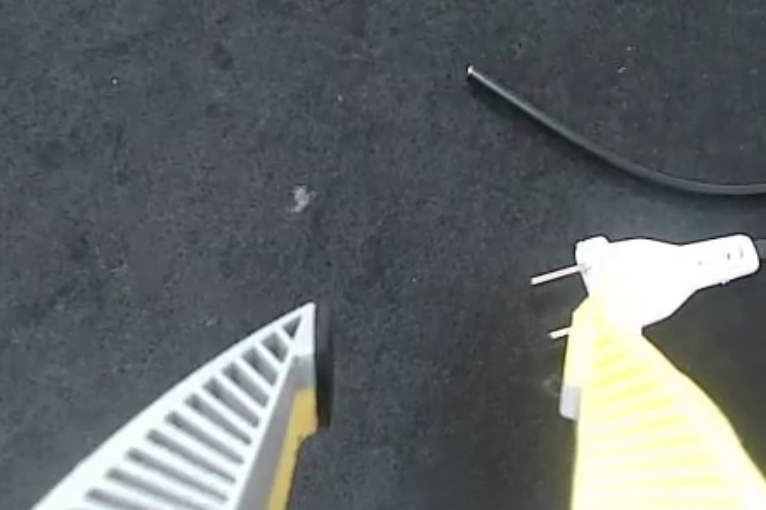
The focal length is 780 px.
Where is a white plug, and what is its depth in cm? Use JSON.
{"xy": [643, 280], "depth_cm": 17.3}
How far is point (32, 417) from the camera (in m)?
0.176
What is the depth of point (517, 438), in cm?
17.5
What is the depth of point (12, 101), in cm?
19.5
